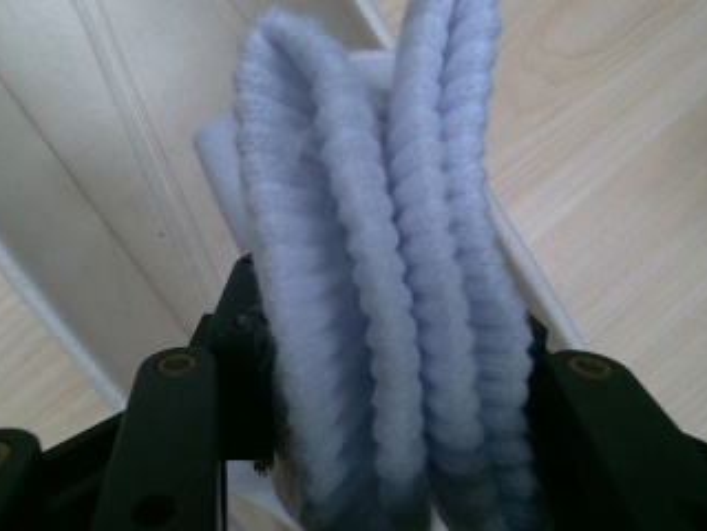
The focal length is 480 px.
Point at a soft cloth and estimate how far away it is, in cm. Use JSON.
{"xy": [396, 308], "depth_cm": 7.1}
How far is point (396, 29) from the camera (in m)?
0.218
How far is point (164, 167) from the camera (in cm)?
20.4
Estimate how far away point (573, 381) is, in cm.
7.0
